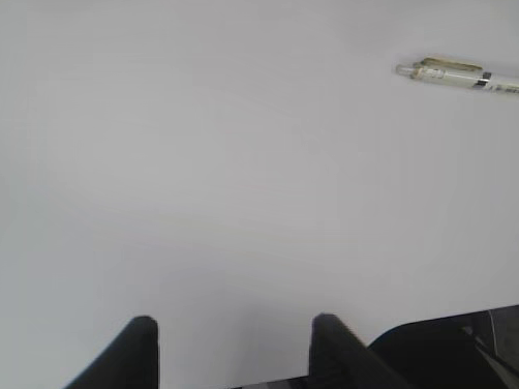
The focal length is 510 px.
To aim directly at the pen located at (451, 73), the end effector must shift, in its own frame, up.
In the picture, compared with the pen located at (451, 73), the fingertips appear lower.
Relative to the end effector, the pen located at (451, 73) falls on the right.
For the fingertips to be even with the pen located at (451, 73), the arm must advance 25.5 cm.
